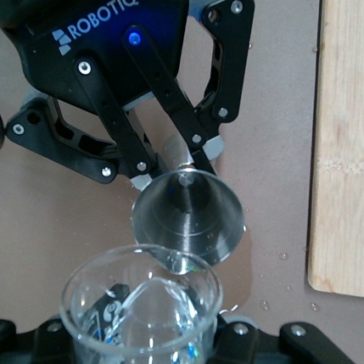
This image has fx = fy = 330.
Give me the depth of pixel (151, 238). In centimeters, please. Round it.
roughly 16 centimeters
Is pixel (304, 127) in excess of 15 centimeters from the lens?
yes
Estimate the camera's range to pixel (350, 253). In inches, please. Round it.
roughly 9 inches
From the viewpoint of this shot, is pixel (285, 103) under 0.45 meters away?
yes
